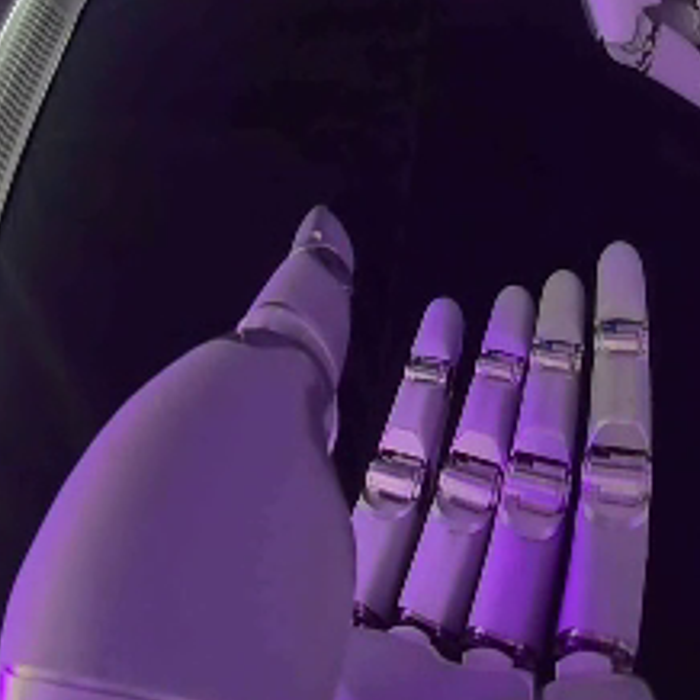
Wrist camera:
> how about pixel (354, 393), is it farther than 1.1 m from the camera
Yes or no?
no
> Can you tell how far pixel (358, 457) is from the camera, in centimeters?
49.5 cm
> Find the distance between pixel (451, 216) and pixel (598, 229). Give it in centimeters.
17.6 cm
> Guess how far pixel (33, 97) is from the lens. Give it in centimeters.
100.0 cm
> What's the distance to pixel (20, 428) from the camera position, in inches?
27.8 in
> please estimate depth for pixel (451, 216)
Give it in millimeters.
522 mm
